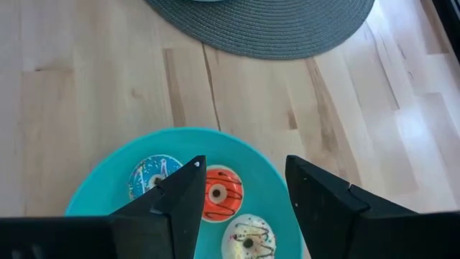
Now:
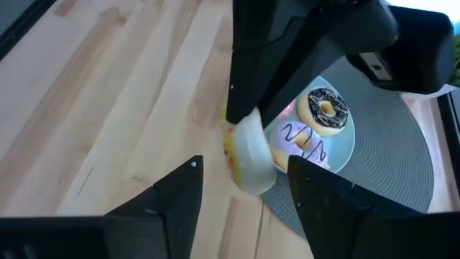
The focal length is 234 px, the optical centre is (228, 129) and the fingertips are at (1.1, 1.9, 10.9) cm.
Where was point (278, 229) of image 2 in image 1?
[228, 62]
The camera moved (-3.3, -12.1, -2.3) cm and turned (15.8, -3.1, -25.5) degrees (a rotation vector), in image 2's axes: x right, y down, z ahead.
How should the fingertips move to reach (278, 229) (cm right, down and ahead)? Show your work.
Same point in image 1: (228, 62)
Lens distortion: small
Without the rotation = (228, 62) rotated by (-15.8, 3.1, 25.5) degrees = (254, 135)
Parallax in y = 135 − 229 = -94 px
Pixels from centre = 135 − 129 = 6 px
Depth = (focal length × move down − pixels from centre × move ahead) / parallax = (234 × (-12.1) − 6 × (-2.3)) / (-94) = (-2831.4 − (-13.8)) / (-94) = -2817.6 / (-94) = 30.0 cm
Right of the camera ≈ 6.4 cm
Down from the camera ≈ 13.0 cm
Offset = (right, down, depth) − fingertips = (6.4, 13.0, 30.0) − (1.1, 1.9, 10.9) = (5.3, 11.1, 19.1) cm
Is that point where the fingertips would close? no
